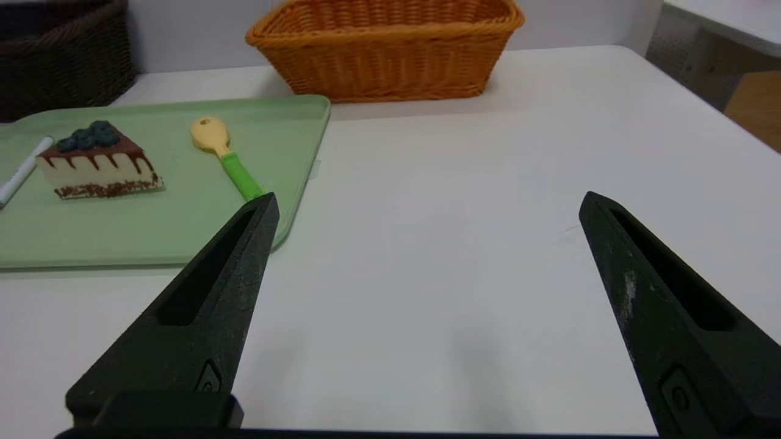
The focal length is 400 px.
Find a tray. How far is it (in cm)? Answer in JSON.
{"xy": [139, 229], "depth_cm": 30.8}
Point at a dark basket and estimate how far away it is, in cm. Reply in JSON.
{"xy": [66, 64], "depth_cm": 45.2}
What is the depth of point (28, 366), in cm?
22.1
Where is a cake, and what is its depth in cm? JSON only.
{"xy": [96, 165], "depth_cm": 32.4}
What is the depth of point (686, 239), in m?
0.26
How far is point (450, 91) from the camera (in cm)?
45.2
